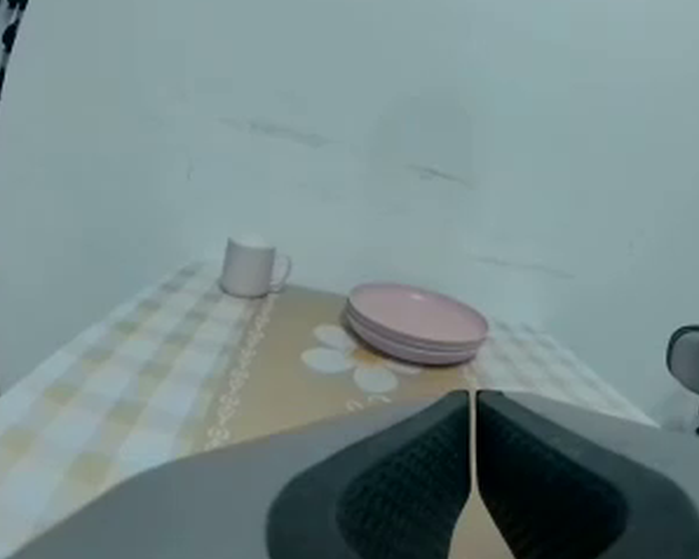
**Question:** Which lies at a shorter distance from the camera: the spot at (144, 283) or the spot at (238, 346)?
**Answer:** spot at (238, 346)

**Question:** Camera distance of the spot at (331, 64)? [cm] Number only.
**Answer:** 55.0

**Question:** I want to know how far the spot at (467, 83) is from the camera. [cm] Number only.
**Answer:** 54.6

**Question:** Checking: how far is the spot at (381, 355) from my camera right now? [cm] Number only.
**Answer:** 54.0

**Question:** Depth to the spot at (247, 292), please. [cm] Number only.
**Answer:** 62.0

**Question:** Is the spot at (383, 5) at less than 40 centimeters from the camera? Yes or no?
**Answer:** no

